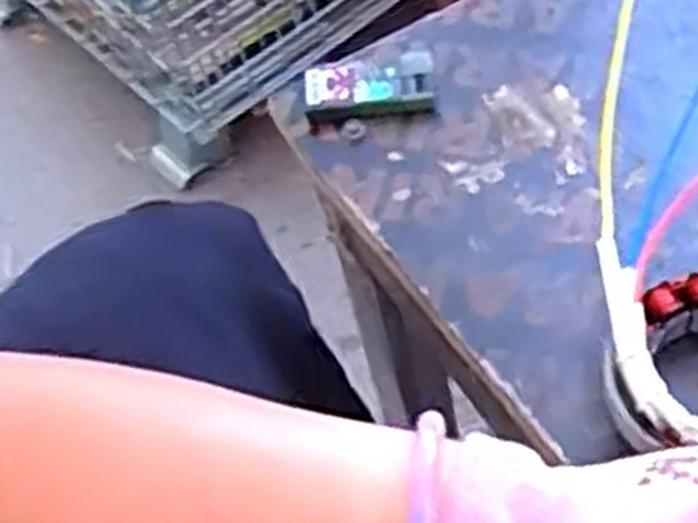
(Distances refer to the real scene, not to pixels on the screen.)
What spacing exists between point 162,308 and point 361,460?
185 mm

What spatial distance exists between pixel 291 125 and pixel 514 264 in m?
0.149

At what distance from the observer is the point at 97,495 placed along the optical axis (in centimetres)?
37.3

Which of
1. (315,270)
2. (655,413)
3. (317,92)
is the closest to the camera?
(655,413)

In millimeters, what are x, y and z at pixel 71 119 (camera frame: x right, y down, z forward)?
(-360, -185, 1491)

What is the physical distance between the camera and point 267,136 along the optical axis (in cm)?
137.1

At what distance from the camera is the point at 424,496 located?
0.379m

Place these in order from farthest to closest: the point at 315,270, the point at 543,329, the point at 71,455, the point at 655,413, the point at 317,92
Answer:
1. the point at 315,270
2. the point at 317,92
3. the point at 543,329
4. the point at 655,413
5. the point at 71,455

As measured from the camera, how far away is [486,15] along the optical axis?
2.022 ft

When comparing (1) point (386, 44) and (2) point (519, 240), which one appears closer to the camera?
(2) point (519, 240)

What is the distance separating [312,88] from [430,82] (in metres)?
0.061

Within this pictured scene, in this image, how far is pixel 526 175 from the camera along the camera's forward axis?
0.553m

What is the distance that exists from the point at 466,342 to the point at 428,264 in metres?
0.043

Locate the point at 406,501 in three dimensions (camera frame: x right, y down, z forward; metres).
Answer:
(0.019, 0.080, 0.380)

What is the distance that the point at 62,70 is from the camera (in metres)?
1.562

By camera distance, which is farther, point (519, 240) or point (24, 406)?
point (519, 240)

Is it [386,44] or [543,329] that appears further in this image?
[386,44]

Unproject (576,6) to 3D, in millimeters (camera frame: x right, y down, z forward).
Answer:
(127, -142, 624)

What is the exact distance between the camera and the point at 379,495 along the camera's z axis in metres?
0.381

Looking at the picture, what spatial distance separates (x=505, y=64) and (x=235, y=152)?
0.806m

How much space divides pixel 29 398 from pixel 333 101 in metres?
0.261

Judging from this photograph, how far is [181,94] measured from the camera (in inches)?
49.69

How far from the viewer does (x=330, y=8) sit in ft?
4.188
